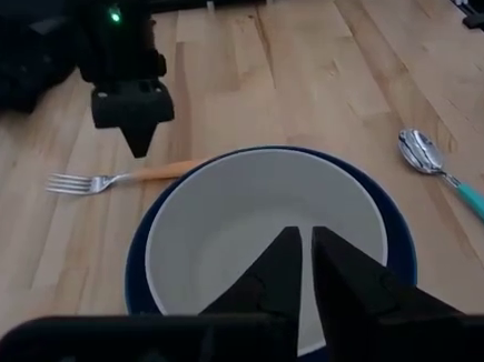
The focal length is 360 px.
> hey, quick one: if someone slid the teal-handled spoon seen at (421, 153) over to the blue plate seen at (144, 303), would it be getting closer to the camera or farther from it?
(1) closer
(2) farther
1
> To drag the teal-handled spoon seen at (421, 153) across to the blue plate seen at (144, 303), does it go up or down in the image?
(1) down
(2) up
1
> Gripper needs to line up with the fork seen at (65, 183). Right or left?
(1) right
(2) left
2
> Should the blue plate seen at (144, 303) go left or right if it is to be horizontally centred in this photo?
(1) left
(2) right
2
